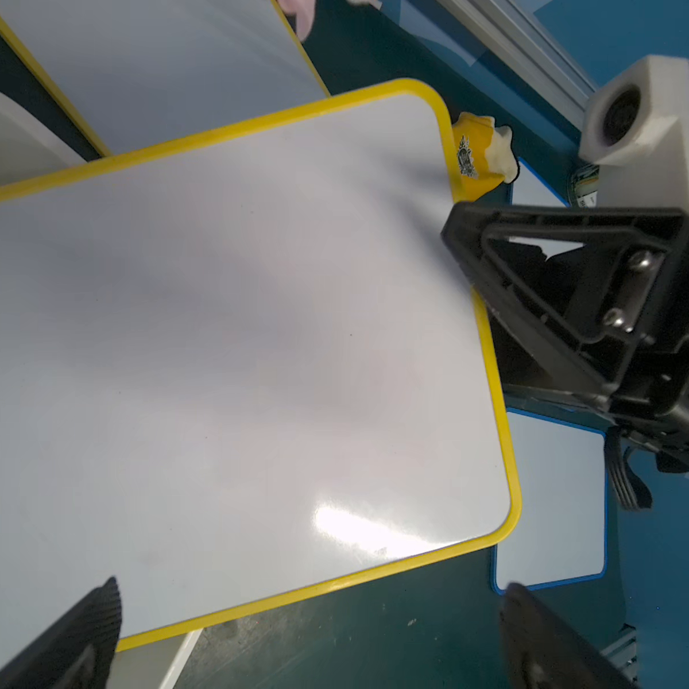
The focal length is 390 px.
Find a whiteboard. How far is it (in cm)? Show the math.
Location: (162, 357)
Edge pixels: (114, 158), (239, 614)
Apparent span = sqrt((239 - 114)^2 + (614 - 158)^2) = 473 px
True span ≈ 20.3 cm
Distance = focal length * true span / apparent span = 390 * 20.3 / 473 = 16.7 cm
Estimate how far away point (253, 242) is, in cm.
17.0
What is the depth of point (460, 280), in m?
0.17
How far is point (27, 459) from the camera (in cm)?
17.8
